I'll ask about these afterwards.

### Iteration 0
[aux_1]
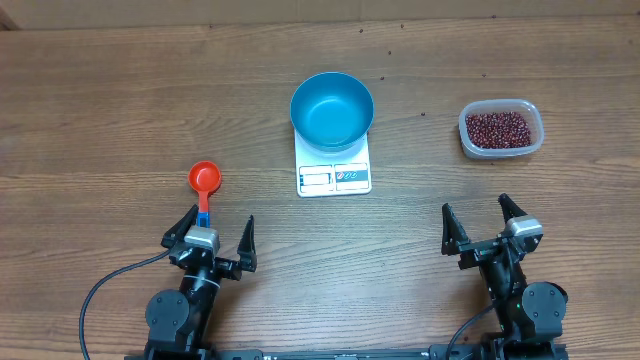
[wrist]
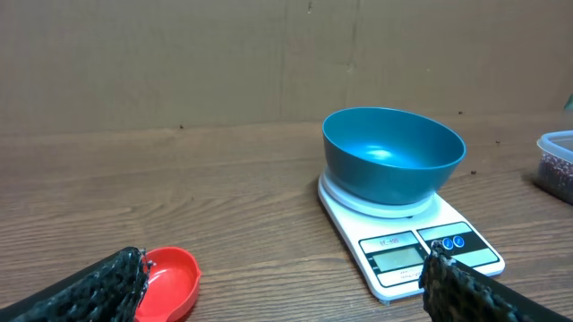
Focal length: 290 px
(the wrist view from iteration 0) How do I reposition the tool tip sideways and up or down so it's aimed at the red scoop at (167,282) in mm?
left: 110 mm, down: 146 mm

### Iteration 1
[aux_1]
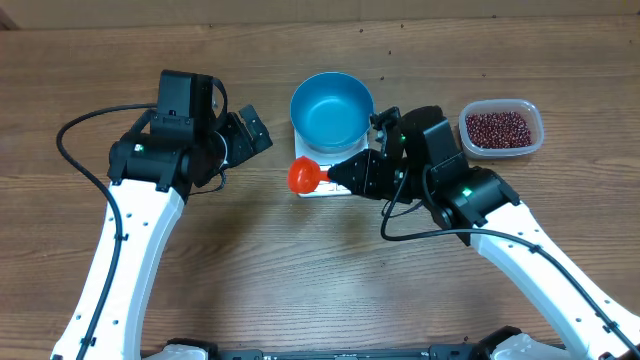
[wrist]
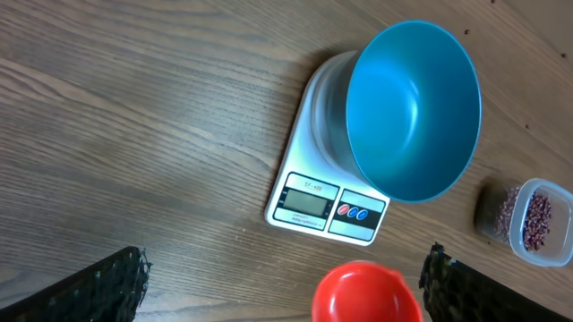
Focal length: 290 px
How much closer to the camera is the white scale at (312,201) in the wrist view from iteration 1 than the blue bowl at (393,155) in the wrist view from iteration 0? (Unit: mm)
97 mm
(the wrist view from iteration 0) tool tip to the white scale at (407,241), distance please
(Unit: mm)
256 mm
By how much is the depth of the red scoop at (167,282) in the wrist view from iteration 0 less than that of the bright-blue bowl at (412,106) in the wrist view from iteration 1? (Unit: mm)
70 mm
